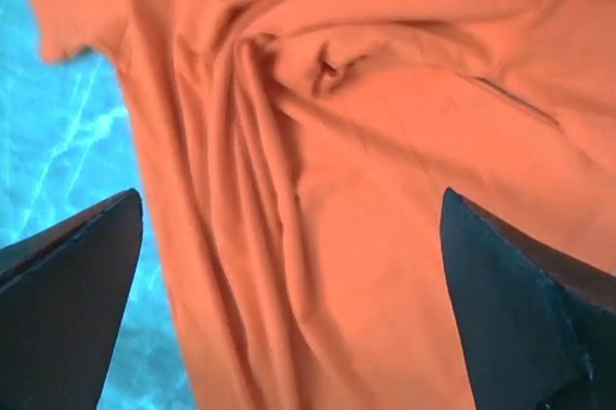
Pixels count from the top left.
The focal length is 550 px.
Input: How far must I translate sideways so my jaws align with the orange cloth at (x=357, y=9)?
Output: 33 millimetres to the right
Input: How far back from the lens is the orange cloth at (x=357, y=9)?
Output: 321 millimetres
